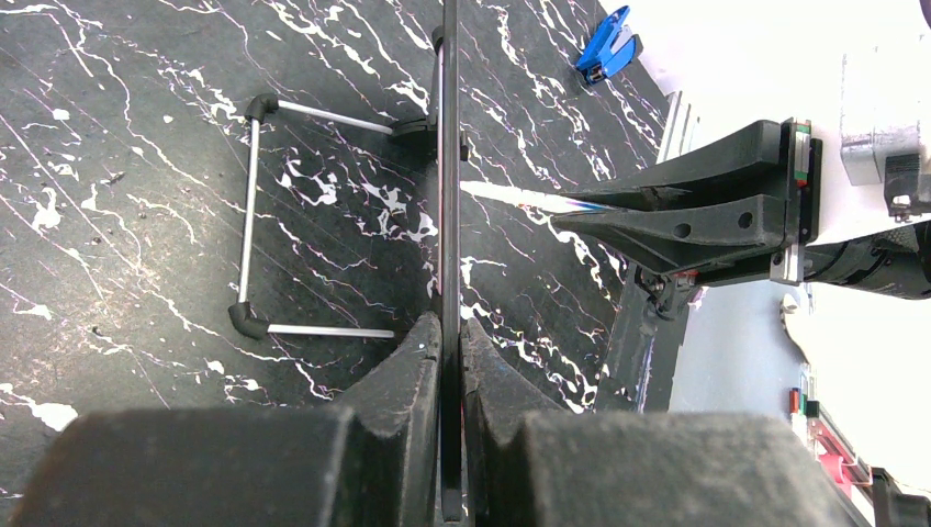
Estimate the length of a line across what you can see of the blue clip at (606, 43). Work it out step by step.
Actual span ≈ 5.8 cm
Endpoints: (596, 30), (625, 65)
Apparent span = √((625 - 596)² + (65 - 30)²) = 45 px
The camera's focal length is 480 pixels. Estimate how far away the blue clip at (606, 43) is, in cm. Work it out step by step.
Depth = focal length × actual span / apparent span = 480 × 5.8 / 45 = 61.9 cm
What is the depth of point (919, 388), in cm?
77.6
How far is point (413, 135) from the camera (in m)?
0.373
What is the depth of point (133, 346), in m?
0.240
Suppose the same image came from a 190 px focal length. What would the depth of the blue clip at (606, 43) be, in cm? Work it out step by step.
Depth = focal length × actual span / apparent span = 190 × 5.8 / 45 = 24.5 cm
